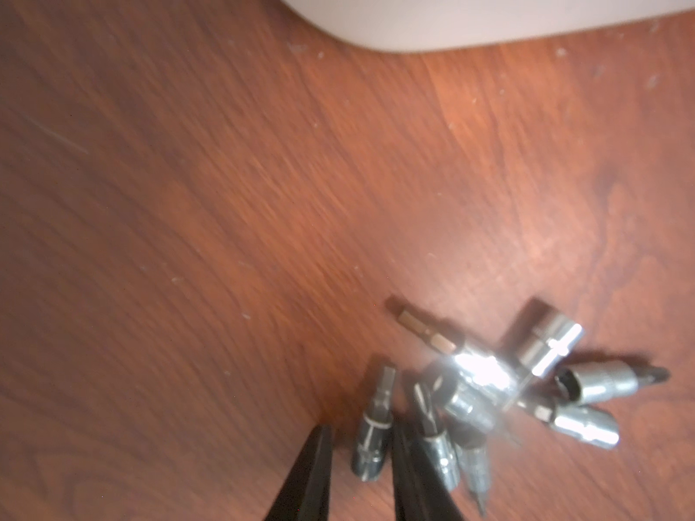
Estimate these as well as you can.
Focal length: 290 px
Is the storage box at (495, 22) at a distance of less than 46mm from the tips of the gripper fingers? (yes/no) No
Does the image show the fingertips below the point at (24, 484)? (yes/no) No
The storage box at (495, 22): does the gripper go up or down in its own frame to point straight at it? Up
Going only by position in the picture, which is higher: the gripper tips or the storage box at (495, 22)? The storage box at (495, 22)
